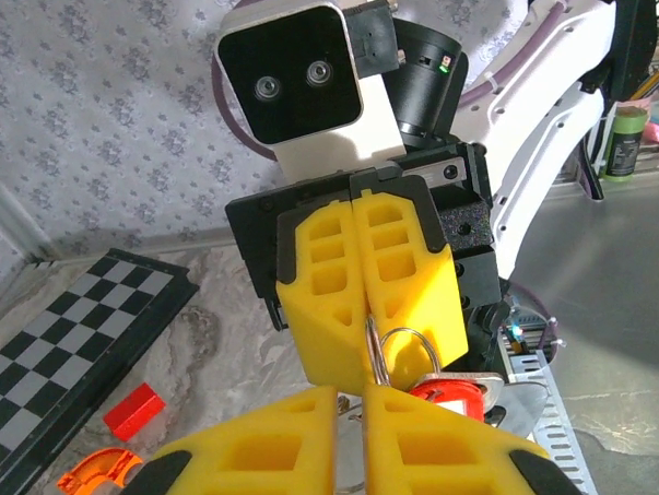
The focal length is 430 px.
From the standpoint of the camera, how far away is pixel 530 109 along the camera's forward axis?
32.4cm

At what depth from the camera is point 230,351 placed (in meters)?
0.582

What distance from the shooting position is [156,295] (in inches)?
24.80

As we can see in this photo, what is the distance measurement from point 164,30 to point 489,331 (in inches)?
22.46

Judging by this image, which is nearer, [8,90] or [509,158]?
[509,158]

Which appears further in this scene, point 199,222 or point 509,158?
point 199,222

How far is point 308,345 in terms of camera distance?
0.118 meters

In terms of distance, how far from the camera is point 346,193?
0.517 feet

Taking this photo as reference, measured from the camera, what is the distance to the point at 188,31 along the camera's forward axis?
59.3cm

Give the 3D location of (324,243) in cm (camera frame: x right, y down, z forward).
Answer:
(-0.2, -0.1, 13.1)

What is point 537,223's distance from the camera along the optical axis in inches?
25.50

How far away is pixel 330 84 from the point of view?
14.3 centimetres

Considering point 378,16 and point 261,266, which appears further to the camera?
point 261,266

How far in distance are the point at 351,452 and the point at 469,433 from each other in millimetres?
422

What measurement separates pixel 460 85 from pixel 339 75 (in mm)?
140

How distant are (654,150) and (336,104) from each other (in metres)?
0.809

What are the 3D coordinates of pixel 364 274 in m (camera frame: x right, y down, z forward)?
(0.010, 0.008, 0.118)
